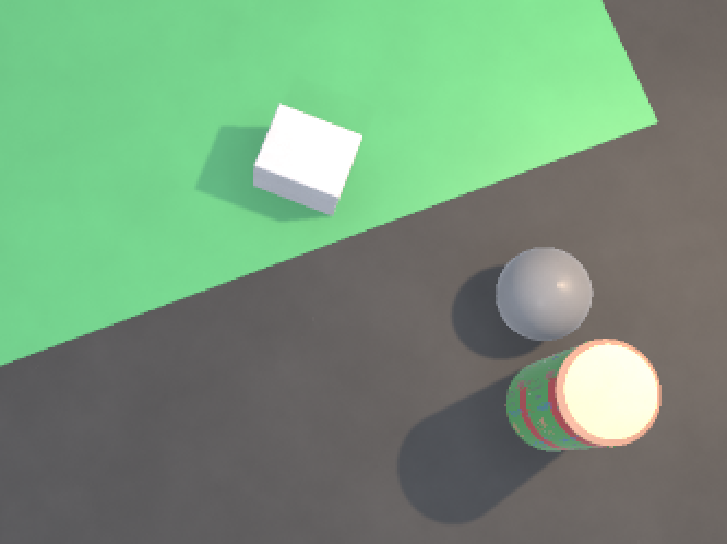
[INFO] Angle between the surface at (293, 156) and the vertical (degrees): 90°
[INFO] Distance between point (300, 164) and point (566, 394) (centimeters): 24.0 cm
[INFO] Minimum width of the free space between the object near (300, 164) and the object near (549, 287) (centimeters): 12.8 cm
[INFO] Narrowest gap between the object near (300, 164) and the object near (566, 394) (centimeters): 17.9 cm
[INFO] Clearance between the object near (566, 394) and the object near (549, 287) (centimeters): 1.2 cm
